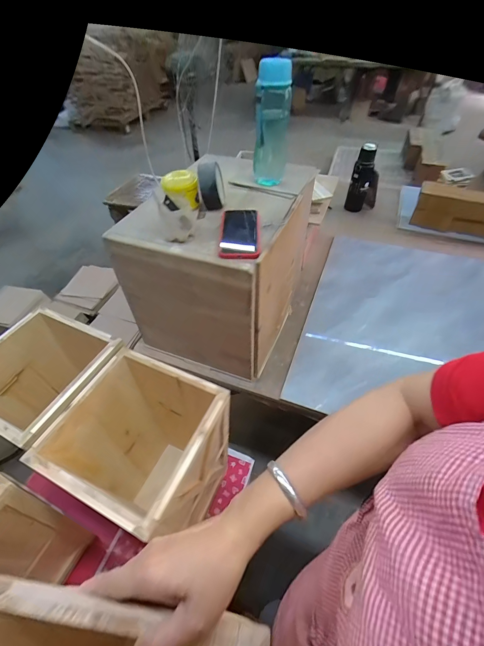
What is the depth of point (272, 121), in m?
0.65
